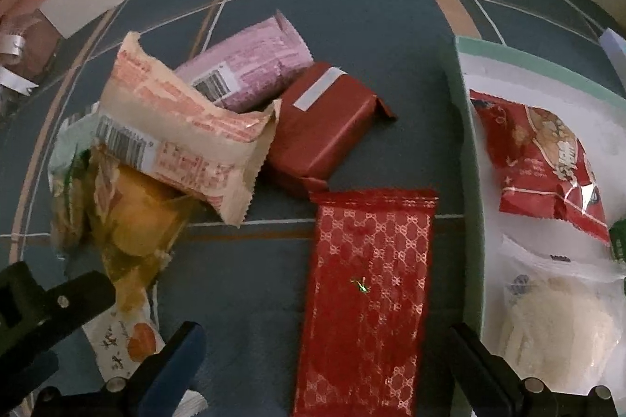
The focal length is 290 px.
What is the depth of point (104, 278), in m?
0.106
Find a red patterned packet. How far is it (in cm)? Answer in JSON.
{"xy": [366, 279], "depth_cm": 12.5}
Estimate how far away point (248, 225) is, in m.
0.141
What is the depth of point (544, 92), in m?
0.135
